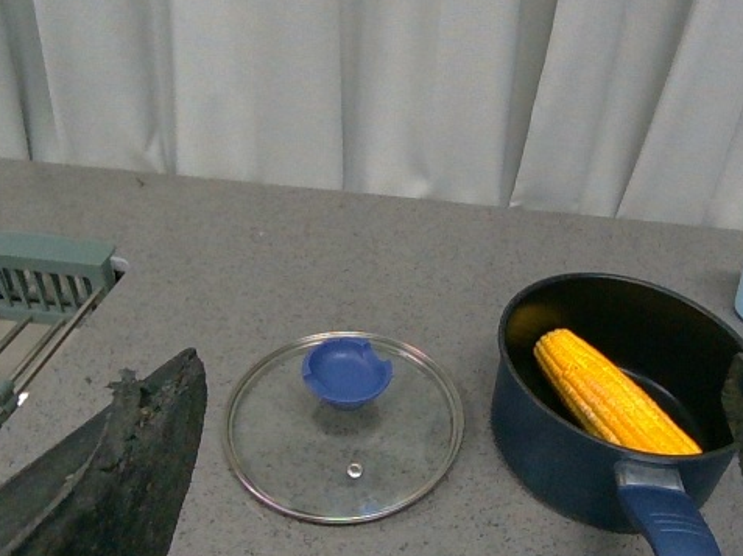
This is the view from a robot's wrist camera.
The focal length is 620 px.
(1) In a left-to-right mirrored copy of this picture, which half holds the corn: right or left?
a: right b: left
Solution: b
(2) Numbering the items starting from the image's left edge, which gets number 1, the lid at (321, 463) or the corn?
a: the lid b: the corn
Solution: a
(3) Sharing only one half of the picture, right or left, which half would mostly show the pot at (675, 349)?
a: right b: left
Solution: a
